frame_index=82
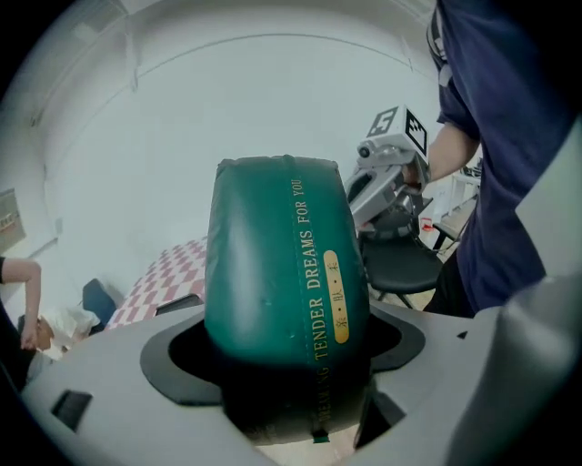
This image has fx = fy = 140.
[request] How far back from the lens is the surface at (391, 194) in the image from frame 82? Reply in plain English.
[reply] It's about 0.151 metres away.
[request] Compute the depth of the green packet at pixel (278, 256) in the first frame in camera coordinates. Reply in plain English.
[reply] Somewhere near 0.074 metres.
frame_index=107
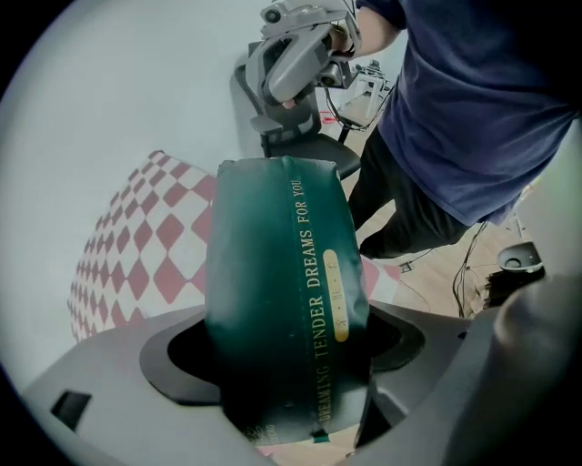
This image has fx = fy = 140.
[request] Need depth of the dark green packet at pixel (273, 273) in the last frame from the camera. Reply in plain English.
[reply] Depth: 0.080 metres.
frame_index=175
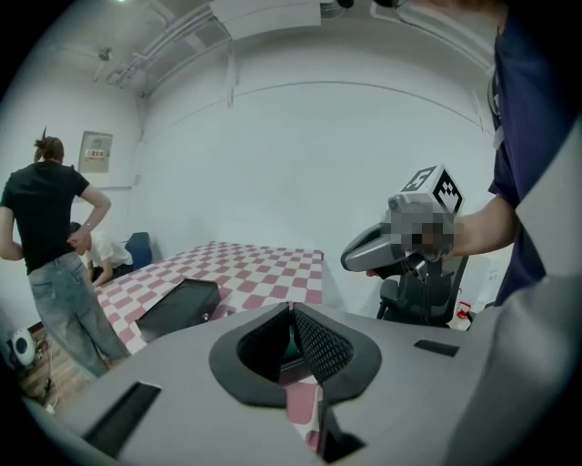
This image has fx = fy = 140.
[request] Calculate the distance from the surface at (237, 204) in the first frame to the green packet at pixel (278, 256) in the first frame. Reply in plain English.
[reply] Roughly 0.042 metres.
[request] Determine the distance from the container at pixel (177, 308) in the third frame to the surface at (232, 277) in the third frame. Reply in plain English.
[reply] I get 0.328 metres.
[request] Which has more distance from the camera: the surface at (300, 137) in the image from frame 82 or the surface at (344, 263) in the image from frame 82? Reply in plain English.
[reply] The surface at (300, 137) in the image from frame 82 is the farther one.
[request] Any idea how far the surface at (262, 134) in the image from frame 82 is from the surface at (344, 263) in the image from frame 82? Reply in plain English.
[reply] I get 0.958 metres.
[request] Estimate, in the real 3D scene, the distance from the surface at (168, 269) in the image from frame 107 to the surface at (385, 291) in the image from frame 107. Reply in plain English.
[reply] I'd say 0.400 metres.
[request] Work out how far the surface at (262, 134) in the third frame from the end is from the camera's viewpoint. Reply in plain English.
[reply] 0.751 metres, roughly.
